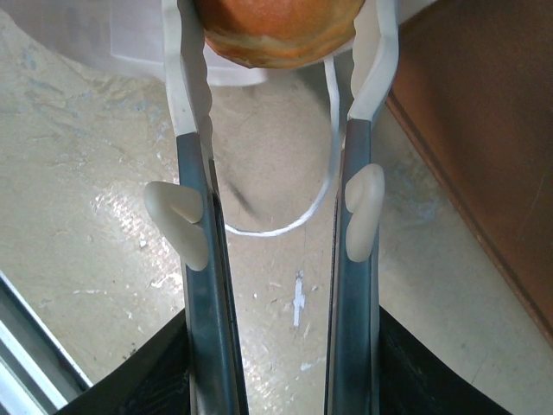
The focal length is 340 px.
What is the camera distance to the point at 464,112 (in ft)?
0.689

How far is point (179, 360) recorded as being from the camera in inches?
3.10

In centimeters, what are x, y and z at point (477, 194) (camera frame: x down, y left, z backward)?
(-0.7, -12.8, -21.4)

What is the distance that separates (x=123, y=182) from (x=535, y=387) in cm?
30.5

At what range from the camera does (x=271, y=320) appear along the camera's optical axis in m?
0.225

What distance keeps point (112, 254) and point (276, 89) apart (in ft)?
0.504

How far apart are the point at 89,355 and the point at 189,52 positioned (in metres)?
0.221

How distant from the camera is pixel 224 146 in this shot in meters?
0.219

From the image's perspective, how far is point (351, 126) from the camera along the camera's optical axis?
91mm

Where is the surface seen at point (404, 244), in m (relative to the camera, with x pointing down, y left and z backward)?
(0.025, -0.083, -0.219)

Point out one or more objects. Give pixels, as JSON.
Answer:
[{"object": "white cord handle", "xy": [317, 201]}]

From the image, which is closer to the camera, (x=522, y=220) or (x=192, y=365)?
(x=192, y=365)

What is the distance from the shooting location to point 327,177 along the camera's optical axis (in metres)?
0.218

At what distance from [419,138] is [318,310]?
0.128 m

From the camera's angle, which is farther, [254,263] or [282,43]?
[254,263]

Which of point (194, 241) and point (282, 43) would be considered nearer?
point (194, 241)

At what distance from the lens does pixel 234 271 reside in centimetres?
22.4

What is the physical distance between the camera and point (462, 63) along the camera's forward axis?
208 mm
